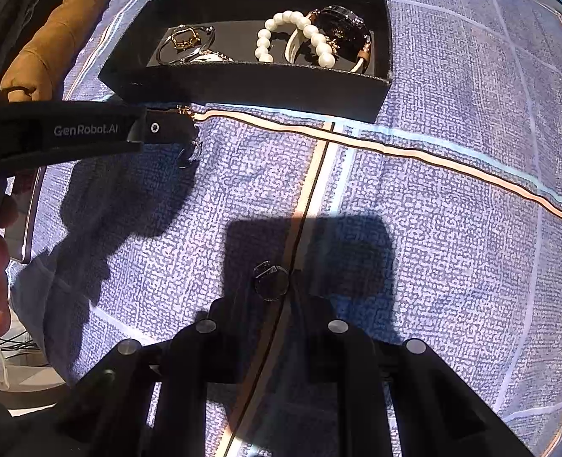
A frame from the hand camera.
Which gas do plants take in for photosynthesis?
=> Carbon dioxide
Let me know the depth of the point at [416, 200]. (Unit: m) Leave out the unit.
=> 0.128
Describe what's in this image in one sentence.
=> Black gripper jaws are over a small ring on a blue patterned cloth with striped lines, while another gripper arm at left holds a small dangling item near an open black box of jewelry.
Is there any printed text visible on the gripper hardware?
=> Yes, on the left arm.
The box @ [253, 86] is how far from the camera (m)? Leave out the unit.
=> 0.135
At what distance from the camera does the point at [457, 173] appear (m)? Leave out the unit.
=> 0.127
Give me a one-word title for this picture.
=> Jewelry
